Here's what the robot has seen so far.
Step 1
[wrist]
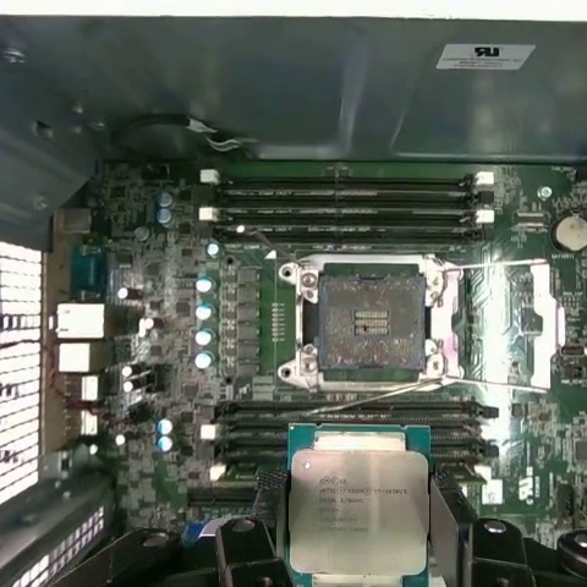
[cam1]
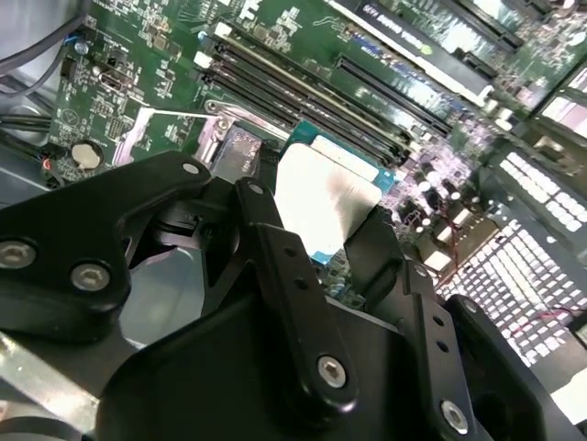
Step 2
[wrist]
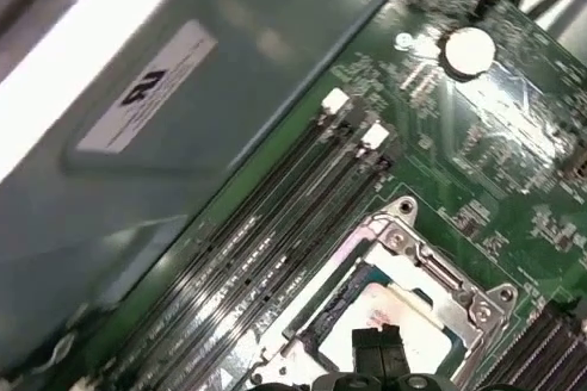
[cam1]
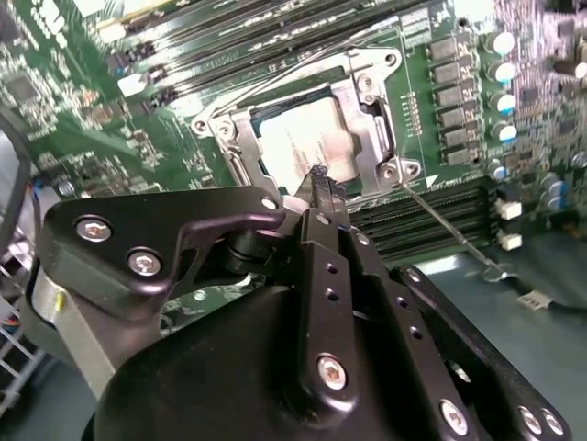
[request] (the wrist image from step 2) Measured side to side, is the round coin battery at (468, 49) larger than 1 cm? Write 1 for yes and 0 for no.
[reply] 1
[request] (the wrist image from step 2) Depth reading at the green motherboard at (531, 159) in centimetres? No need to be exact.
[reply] Approx. 20 cm.
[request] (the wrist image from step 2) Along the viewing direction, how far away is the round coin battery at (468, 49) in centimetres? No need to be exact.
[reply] Approx. 20 cm.
